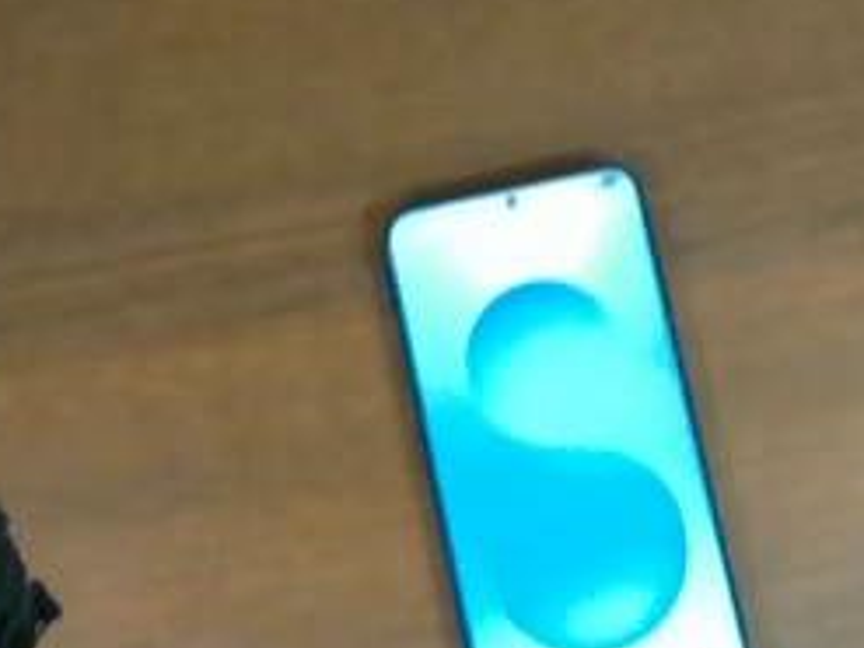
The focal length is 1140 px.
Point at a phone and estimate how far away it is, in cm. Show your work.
Position in the image: (603, 618)
Edges: (439, 499), (699, 441)
Span in the image = sqrt((699 - 439)^2 + (499 - 441)^2) = 266 px
True span: about 7.4 cm
Distance = focal length * true span / span in the image = 1140 * 7.4 / 266 = 31.7 cm
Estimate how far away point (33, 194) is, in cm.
32.1
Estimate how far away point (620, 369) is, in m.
0.32
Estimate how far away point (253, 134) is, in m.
0.33
